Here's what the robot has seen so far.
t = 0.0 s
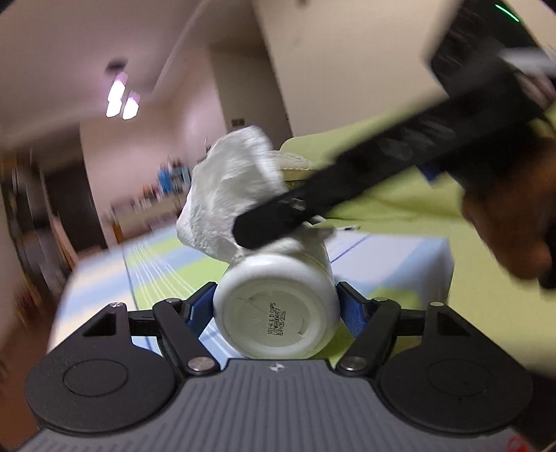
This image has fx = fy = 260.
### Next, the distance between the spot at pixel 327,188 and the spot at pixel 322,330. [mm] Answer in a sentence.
Between the spot at pixel 327,188 and the spot at pixel 322,330, the distance is 72 millimeters.

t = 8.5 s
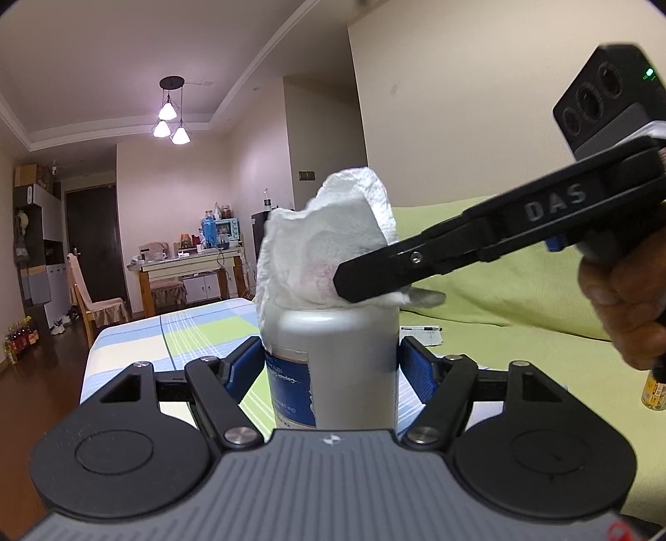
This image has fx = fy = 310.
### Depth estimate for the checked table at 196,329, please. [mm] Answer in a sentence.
The distance between the lens and the checked table at 196,329 is 614 millimeters.

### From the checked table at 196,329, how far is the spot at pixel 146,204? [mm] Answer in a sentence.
Measured in 3D, the distance from the checked table at 196,329 to the spot at pixel 146,204 is 4185 millimeters.

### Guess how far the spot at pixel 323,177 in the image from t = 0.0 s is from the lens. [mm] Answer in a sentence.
The z-distance from the camera to the spot at pixel 323,177 in the image from t = 0.0 s is 121 millimeters.

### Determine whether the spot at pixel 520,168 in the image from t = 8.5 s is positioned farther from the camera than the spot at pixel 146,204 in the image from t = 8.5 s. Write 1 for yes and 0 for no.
0

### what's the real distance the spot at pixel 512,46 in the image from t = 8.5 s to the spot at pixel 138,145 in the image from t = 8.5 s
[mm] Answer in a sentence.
The distance separating the spot at pixel 512,46 in the image from t = 8.5 s and the spot at pixel 138,145 in the image from t = 8.5 s is roughly 4665 millimeters.

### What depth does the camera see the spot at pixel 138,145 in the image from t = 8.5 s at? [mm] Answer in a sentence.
The spot at pixel 138,145 in the image from t = 8.5 s lies at roughly 3668 millimeters from the camera.

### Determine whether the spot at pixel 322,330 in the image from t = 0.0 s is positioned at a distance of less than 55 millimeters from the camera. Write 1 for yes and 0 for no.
0

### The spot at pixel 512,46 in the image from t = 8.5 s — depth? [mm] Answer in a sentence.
The spot at pixel 512,46 in the image from t = 8.5 s appears at a camera distance of 1032 millimeters.

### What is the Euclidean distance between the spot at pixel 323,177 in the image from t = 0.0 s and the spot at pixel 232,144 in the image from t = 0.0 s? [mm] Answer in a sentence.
The straight-line distance between the spot at pixel 323,177 in the image from t = 0.0 s and the spot at pixel 232,144 in the image from t = 0.0 s is 64 millimeters.

